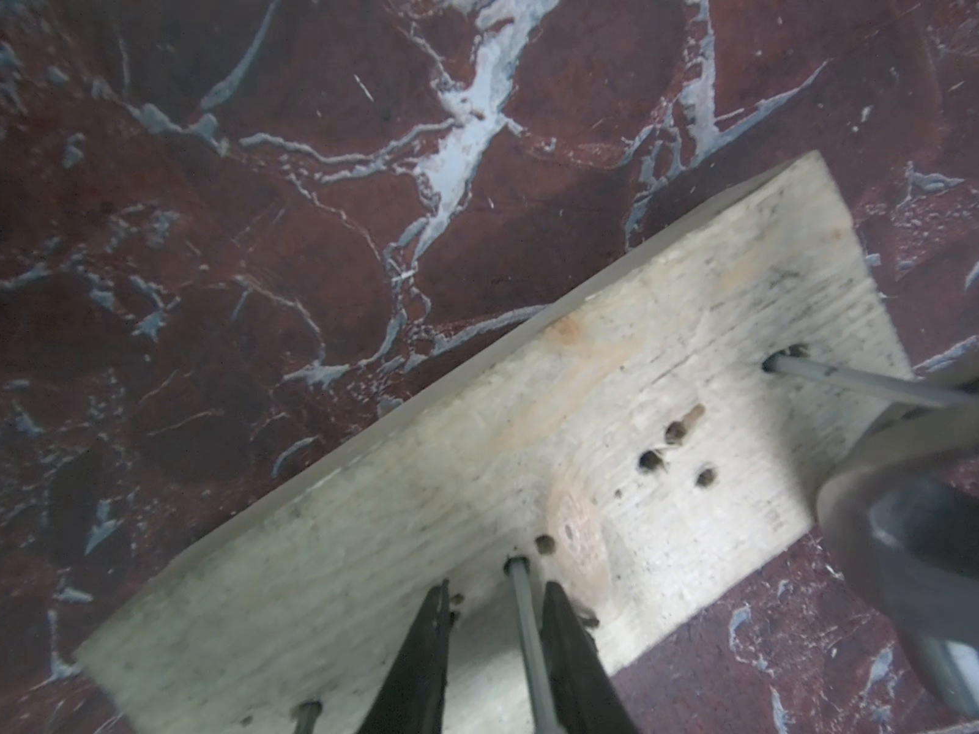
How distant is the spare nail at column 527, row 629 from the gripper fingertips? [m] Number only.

0.012

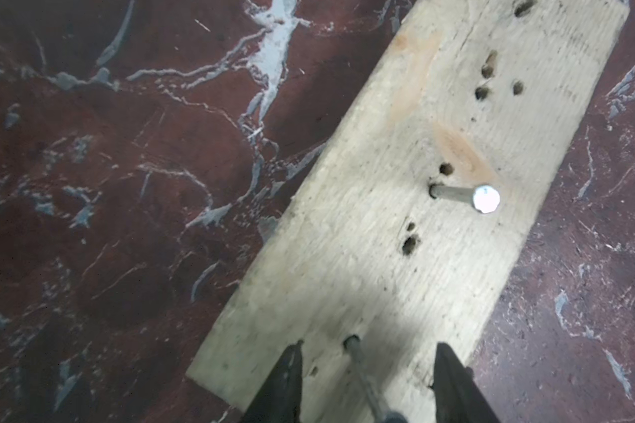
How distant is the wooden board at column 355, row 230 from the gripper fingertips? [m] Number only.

0.037

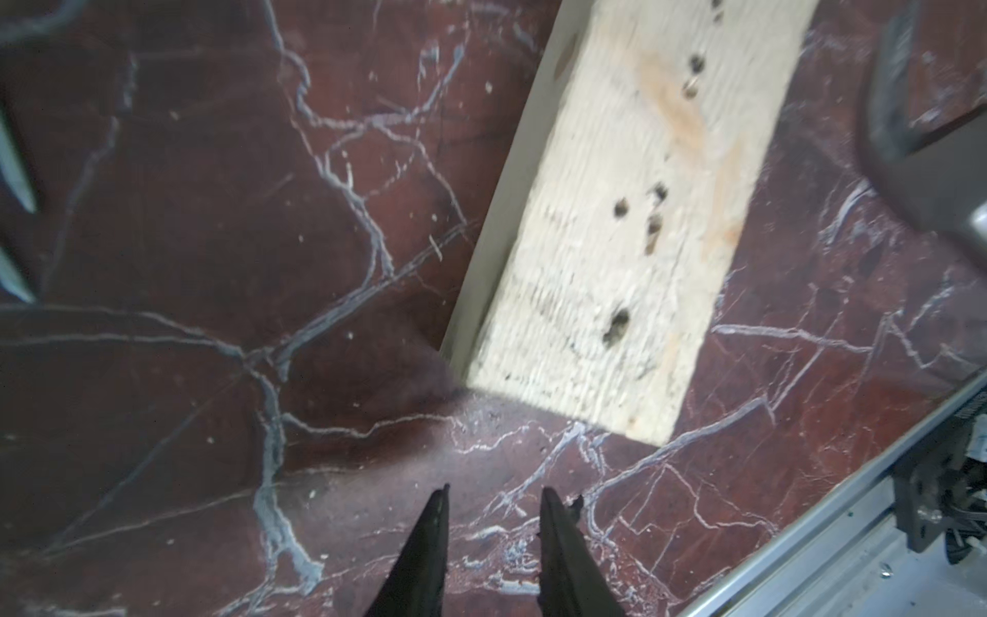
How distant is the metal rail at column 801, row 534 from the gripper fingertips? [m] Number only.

0.246

